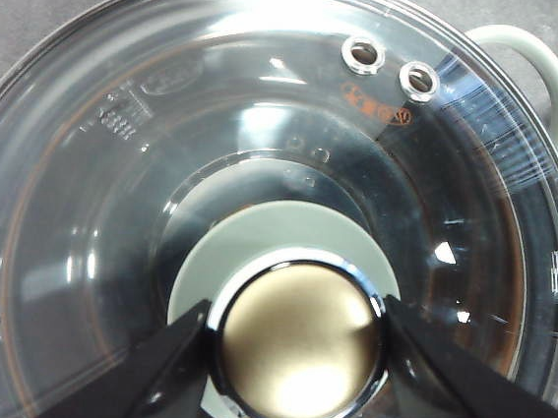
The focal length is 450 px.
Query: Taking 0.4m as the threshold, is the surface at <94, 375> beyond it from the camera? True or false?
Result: False
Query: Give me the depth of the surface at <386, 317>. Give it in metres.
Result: 0.116m
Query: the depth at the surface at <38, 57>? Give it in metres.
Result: 0.157m
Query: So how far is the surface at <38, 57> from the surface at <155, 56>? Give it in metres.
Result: 0.038m
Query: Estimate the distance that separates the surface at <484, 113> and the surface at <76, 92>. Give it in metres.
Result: 0.155m
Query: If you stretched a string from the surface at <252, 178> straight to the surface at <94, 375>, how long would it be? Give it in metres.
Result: 0.132m
